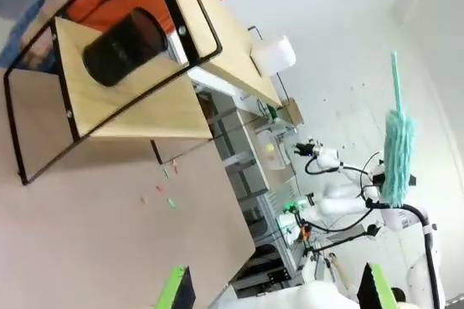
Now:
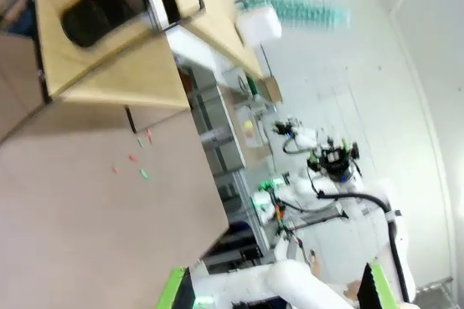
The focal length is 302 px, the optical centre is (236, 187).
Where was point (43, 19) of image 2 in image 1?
[67, 61]
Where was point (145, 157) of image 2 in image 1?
[171, 187]
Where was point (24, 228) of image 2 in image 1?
[58, 258]
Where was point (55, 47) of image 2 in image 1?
[81, 87]
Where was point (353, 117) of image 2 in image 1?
[374, 133]
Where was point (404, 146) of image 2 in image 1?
[425, 159]
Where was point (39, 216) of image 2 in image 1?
[72, 247]
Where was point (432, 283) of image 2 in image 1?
[461, 295]
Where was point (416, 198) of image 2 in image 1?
[441, 209]
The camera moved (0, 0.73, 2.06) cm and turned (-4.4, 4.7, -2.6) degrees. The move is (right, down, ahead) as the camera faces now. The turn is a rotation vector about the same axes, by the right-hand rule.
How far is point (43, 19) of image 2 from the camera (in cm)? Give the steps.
In image 1: (67, 61)
Lens distortion: too large to triangulate
Estimated depth ≈ 28.5 cm
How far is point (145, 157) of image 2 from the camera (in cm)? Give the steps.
In image 1: (171, 187)
Lens distortion: small
Corrected for the turn = (171, 187) rotated by (4.4, -4.7, 2.6) degrees = (145, 160)
Disparity in y = 160 - 157 = 3 px, too small to triangulate
Estimated depth ≈ 74.0 cm
